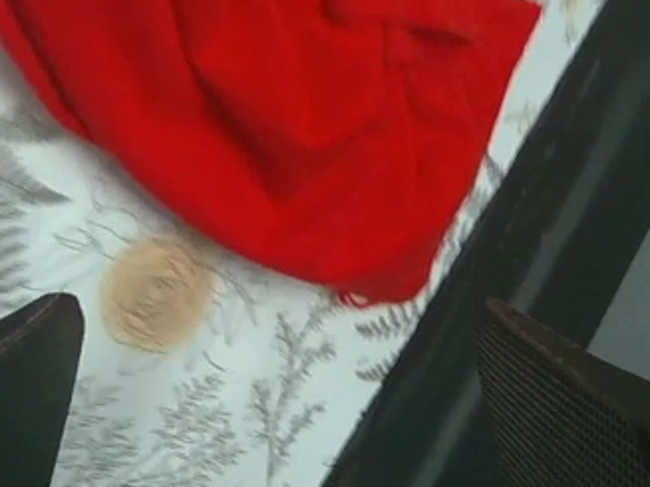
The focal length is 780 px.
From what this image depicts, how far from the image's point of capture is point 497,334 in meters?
0.13

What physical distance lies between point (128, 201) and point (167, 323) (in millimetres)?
44

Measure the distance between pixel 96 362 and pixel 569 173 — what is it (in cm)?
24.6

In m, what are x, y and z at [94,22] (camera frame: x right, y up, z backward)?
(-0.059, 0.056, -0.193)

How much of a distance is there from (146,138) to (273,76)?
4.0cm

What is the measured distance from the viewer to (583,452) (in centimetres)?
9.7

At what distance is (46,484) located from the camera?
0.13 metres

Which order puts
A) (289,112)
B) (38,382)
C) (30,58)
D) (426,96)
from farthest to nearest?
(426,96), (289,112), (30,58), (38,382)

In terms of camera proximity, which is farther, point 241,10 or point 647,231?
point 647,231

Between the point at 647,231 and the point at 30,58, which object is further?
the point at 647,231

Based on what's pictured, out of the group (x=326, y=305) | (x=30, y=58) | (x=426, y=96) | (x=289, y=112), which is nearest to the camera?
(x=30, y=58)

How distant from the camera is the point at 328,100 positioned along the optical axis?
234mm

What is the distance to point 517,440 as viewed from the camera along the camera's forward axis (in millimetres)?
123

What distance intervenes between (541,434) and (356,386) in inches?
8.36

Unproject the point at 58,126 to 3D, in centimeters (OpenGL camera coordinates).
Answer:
(-7.8, 3.4, -22.3)

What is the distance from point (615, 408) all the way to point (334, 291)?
0.697 feet

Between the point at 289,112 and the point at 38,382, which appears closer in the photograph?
the point at 38,382

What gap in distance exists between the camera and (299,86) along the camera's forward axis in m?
0.23

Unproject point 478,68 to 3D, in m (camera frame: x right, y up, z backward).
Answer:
(0.061, 0.070, -0.313)

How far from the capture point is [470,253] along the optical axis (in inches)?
13.75

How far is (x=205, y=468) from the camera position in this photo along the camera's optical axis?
0.28 m

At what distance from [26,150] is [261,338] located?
4.33 inches

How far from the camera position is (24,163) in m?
0.22
